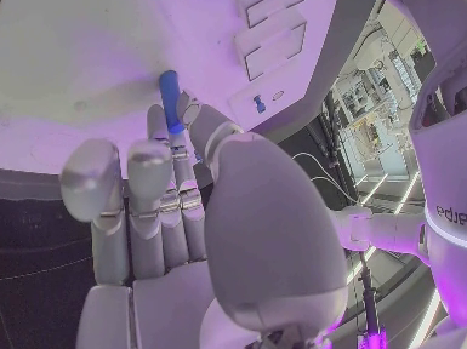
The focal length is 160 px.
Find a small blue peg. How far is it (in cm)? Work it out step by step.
Location: (169, 98)
Edge pixels: (167, 72), (175, 133)
Size in pixels = sqrt((175 - 167)^2 + (133 - 72)^2) = 62 px
Physical size ≈ 4.6 cm
Depth = focal length * physical size / size in pixels = 160 * 4.6 / 62 = 11.9 cm
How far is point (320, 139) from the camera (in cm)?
69.7
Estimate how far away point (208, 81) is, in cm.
17.2
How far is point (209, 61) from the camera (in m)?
0.15
